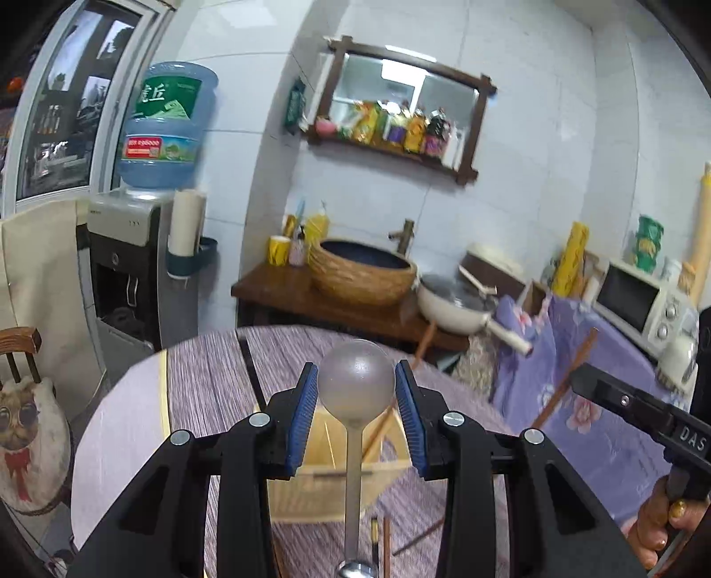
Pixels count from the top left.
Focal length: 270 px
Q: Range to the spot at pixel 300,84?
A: It's about 0.722 metres away.
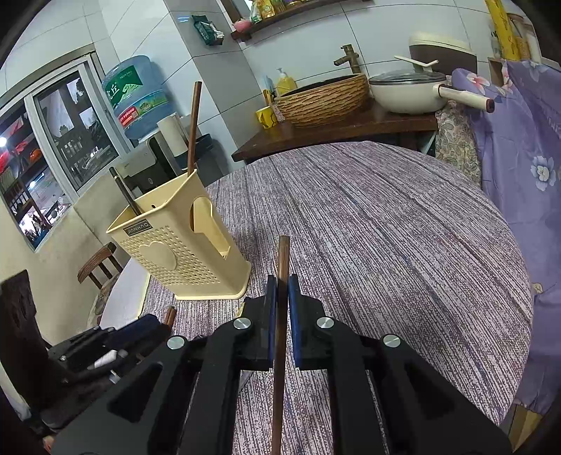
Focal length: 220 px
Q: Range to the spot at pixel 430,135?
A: It's about 0.507 metres away.
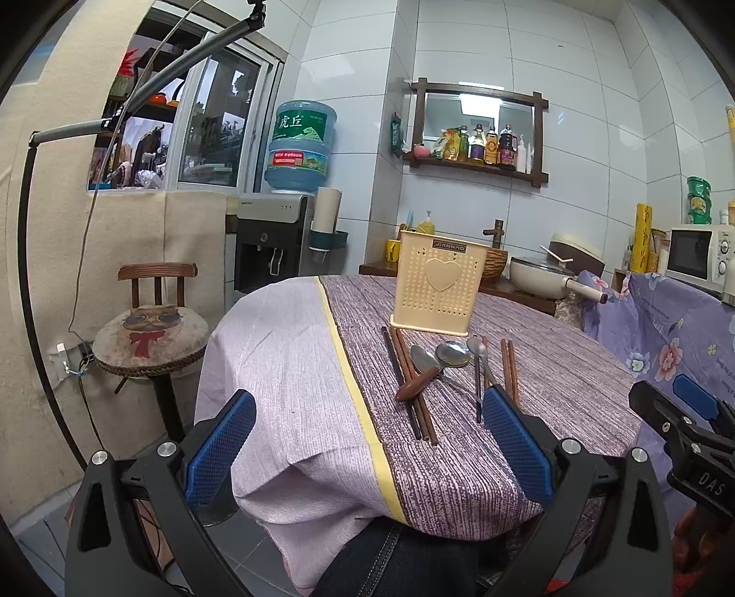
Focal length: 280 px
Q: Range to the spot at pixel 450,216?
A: It's about 1.356 metres away.
